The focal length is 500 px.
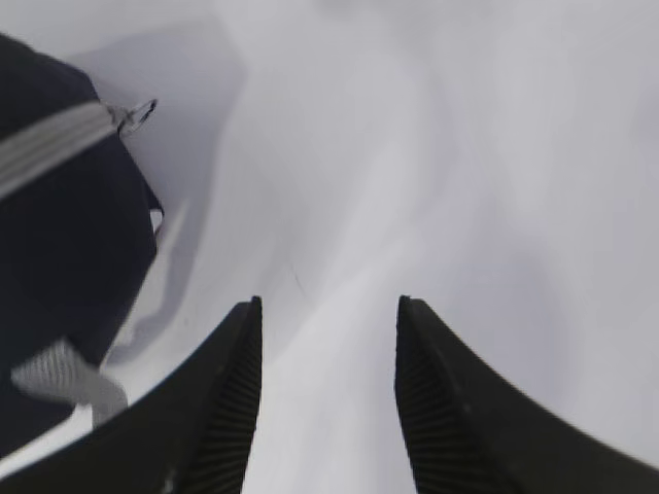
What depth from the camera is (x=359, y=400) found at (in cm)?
34.4

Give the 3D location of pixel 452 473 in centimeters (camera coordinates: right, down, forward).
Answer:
(1.8, 3.7, 7.7)

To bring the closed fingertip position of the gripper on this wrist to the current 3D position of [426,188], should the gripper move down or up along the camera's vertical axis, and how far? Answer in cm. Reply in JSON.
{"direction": "up", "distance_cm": 5.3}

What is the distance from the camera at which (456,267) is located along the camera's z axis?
349 mm

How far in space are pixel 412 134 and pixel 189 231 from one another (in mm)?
167

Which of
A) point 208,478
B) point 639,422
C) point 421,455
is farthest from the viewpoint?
point 639,422

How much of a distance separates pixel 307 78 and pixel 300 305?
15.7cm

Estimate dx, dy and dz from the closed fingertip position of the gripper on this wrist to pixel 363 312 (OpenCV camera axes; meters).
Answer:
(0.023, 0.032, 0.226)

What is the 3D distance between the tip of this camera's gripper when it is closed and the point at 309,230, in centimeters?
22.9

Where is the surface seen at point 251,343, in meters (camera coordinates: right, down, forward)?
(-0.016, 0.023, 0.103)

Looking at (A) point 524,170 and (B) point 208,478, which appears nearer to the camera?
(B) point 208,478

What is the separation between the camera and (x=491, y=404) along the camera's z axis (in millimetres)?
76

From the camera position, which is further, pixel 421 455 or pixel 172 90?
pixel 172 90

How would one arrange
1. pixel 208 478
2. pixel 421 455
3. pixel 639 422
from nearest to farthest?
pixel 208 478 → pixel 421 455 → pixel 639 422

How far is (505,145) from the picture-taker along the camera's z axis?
353 millimetres

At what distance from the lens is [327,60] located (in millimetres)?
352

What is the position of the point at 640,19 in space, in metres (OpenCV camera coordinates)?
(0.218, -0.148, 0.359)

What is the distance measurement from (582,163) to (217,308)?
0.889 ft

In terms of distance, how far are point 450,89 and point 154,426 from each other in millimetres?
327

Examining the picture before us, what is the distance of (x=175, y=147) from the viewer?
34.8 cm

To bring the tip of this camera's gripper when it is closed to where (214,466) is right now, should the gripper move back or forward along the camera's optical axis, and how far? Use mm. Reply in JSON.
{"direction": "back", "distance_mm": 46}

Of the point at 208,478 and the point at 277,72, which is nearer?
the point at 208,478

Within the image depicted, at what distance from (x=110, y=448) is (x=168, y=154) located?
1.001 ft

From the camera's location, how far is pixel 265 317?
345 mm

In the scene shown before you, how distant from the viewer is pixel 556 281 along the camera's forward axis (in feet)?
1.15

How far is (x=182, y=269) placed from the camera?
1.133 ft

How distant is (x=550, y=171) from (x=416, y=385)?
0.968 ft
